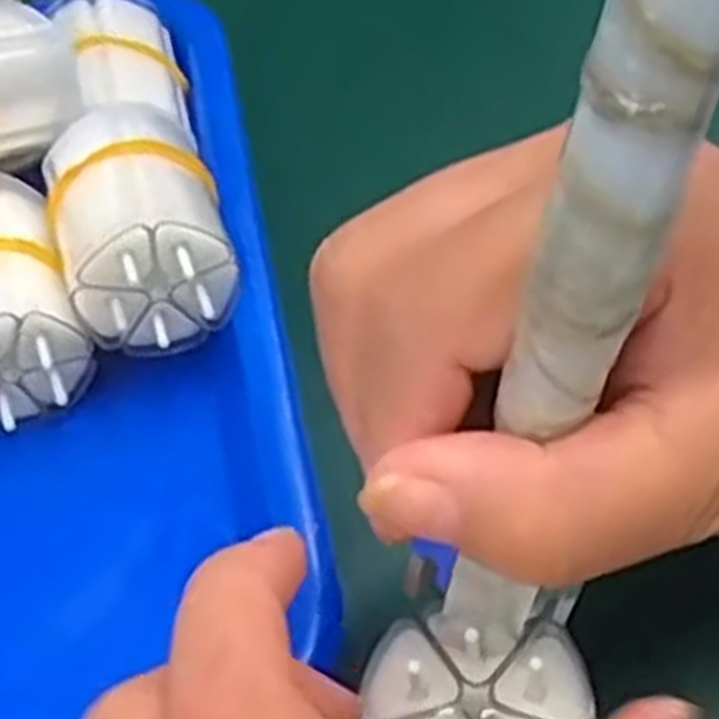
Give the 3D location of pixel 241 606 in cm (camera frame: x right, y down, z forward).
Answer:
(-1.7, 3.6, 18.0)

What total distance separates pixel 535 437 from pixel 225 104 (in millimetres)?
191

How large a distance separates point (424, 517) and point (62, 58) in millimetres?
184

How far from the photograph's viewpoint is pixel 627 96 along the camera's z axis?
0.451ft

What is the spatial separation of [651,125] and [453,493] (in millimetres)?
66

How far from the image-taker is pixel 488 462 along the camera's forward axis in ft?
0.585

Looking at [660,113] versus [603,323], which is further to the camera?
[603,323]

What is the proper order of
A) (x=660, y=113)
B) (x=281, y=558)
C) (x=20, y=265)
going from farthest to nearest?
(x=20, y=265), (x=281, y=558), (x=660, y=113)

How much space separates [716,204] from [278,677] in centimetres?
9.4

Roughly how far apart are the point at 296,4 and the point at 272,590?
1.109 feet

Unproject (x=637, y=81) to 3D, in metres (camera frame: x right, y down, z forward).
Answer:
(0.032, -0.032, 0.136)

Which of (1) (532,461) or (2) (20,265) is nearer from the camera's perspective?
(1) (532,461)

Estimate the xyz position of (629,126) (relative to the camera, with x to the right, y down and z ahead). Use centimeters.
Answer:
(3.2, -2.8, 14.0)

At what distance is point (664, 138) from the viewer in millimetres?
140

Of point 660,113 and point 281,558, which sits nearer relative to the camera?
point 660,113

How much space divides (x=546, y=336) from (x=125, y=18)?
231mm

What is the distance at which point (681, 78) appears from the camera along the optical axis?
134 mm

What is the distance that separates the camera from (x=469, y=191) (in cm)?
19.7

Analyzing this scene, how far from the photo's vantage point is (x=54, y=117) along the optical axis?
0.313 metres

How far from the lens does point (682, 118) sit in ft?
0.452

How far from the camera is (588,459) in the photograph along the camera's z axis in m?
0.177

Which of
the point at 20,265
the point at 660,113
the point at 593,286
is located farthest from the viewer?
the point at 20,265

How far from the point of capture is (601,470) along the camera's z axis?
176mm
